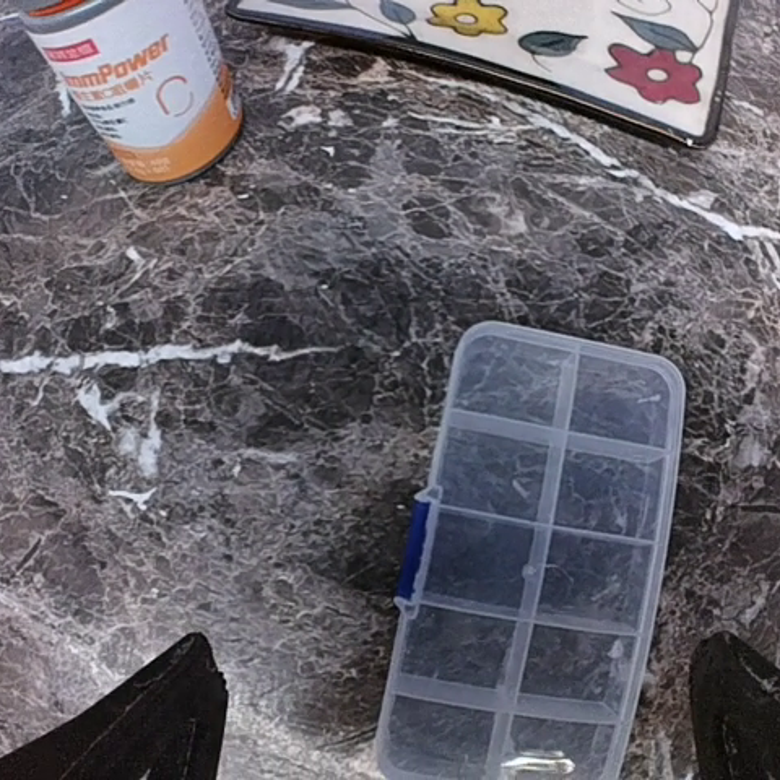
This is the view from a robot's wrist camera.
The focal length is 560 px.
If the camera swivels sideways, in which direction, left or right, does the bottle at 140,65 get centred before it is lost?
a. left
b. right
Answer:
a.
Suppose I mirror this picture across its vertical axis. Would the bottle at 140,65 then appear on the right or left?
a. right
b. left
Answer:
a.
